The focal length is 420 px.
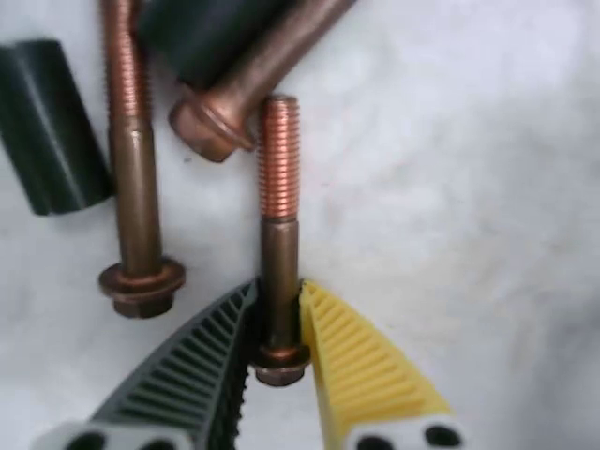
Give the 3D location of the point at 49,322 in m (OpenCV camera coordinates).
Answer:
(-0.073, 0.028, 0.123)

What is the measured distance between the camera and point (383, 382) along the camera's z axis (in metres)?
0.09

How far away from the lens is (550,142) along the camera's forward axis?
99 millimetres

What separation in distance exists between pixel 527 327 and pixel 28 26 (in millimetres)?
145

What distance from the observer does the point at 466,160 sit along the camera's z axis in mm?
101

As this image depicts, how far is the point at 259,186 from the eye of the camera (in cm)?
10.4

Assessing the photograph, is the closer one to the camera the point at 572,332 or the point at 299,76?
the point at 299,76

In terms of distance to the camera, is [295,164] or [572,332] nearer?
[295,164]

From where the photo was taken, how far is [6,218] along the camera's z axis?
0.11m

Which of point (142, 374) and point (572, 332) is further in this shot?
point (572, 332)

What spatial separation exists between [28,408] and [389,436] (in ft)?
0.41

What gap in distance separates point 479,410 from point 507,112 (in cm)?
9.3

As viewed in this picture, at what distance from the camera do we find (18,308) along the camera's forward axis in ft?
0.40

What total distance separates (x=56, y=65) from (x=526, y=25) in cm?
9.7

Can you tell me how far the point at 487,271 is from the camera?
11.3 centimetres

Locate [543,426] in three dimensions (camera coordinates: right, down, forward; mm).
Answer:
(78, 65, 137)

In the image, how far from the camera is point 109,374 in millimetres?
131

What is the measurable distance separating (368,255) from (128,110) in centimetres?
6.7

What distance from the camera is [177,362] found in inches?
3.59

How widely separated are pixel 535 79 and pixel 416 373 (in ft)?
0.23

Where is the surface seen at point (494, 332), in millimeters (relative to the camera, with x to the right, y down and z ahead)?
(55, 30, 122)
